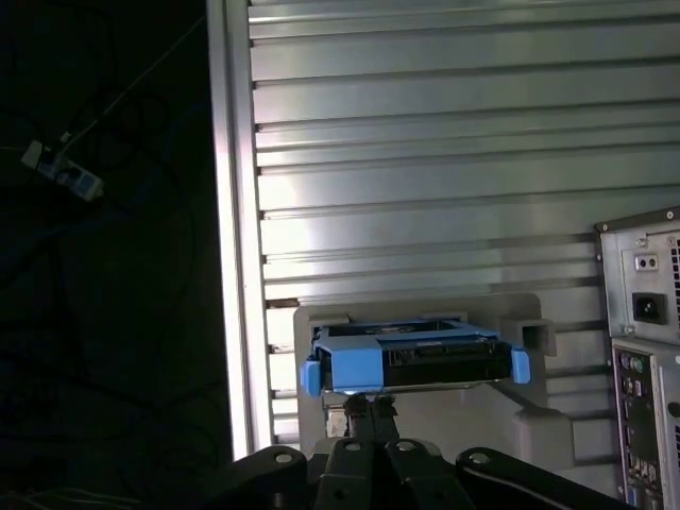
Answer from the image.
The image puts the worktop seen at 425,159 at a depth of 37.9 cm.
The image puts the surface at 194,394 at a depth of 118.0 cm.
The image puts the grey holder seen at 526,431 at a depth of 22.7 cm.
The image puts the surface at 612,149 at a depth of 38.2 cm.
